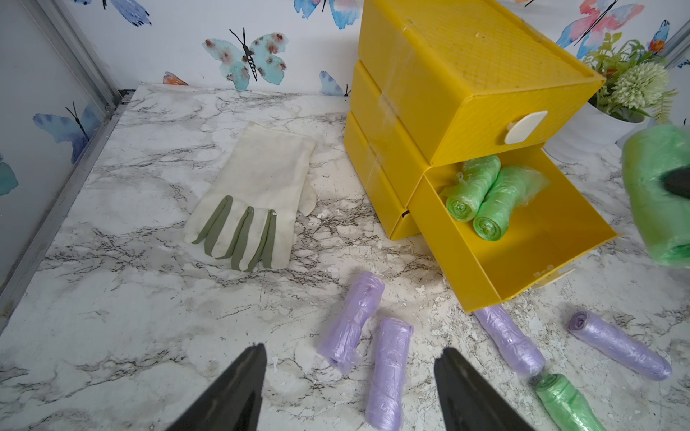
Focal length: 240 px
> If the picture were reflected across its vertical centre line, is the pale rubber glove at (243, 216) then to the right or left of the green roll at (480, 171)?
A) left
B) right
B) right
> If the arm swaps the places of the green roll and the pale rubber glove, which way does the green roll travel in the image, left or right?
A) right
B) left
B) left
